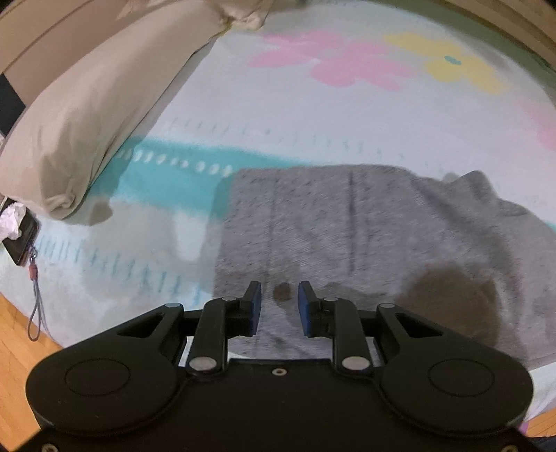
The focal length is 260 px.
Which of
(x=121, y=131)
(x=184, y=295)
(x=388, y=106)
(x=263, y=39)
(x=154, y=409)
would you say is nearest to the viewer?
(x=154, y=409)

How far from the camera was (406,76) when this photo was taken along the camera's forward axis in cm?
43.1

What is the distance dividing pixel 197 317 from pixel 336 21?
0.789 metres

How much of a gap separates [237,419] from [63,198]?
0.363m

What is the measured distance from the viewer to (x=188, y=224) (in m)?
0.294

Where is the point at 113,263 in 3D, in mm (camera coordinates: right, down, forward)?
(-210, 45, 273)

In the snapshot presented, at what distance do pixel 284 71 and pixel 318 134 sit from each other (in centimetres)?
18.0

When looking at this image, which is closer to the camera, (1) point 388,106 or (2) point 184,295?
(2) point 184,295

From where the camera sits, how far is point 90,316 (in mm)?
244

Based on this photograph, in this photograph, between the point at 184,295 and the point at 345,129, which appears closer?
the point at 184,295

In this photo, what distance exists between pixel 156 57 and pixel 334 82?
329mm

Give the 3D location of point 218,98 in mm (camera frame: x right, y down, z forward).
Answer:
(-105, -217, 388)

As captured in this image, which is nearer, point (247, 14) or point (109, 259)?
point (109, 259)

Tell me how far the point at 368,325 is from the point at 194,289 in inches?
8.46

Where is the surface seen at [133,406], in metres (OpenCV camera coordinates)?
(-0.032, 0.039, 0.040)

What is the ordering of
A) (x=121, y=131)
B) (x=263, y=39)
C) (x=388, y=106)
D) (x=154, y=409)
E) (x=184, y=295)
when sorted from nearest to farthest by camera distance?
(x=154, y=409)
(x=184, y=295)
(x=121, y=131)
(x=388, y=106)
(x=263, y=39)

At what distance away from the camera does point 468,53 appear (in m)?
0.535

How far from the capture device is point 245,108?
1.237 ft

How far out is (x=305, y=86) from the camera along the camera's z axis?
40.1 centimetres

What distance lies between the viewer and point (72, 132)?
259 millimetres

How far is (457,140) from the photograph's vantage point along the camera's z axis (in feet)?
1.180

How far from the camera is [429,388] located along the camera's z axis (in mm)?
45

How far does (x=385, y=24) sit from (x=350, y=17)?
0.368 ft
